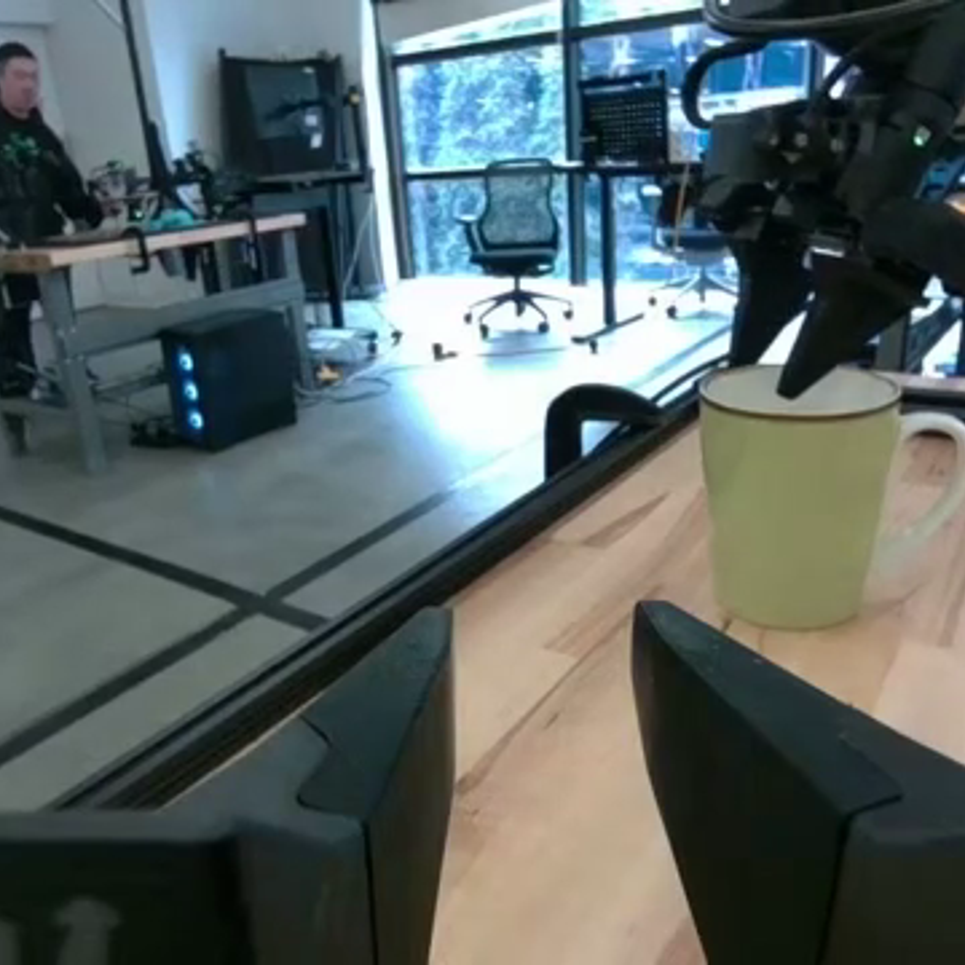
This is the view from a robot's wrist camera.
> In the frame, are the gripper jaws left or right of the handle?
(A) right
(B) left
B
> Is the gripper to the left or right of the green mug in the image?
(A) right
(B) left
B
> Does 10 centimetres of forward motion overshoot the green mug, in terms of where the gripper's fingertips end up?
(A) Yes
(B) No
B
